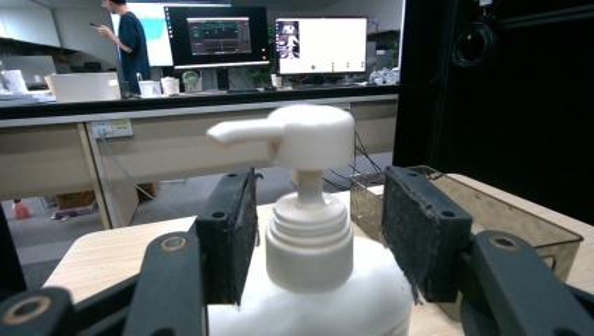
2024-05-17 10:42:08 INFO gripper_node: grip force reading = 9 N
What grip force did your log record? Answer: The log recorded a grip force of 9 N.
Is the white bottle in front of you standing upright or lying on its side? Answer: The white bottle is standing upright.
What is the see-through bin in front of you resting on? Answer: The light wooden table.
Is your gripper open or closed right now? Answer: It's open.
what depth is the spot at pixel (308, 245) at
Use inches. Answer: Around 4.2 inches.
